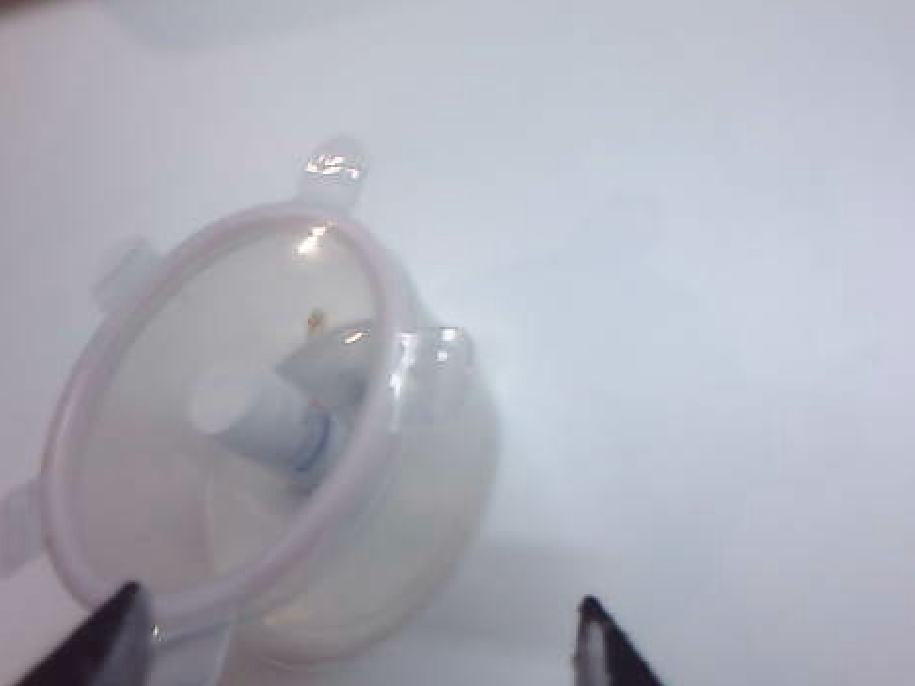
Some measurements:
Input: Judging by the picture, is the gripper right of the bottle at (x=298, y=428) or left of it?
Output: right
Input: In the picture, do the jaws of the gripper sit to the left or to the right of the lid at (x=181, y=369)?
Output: right
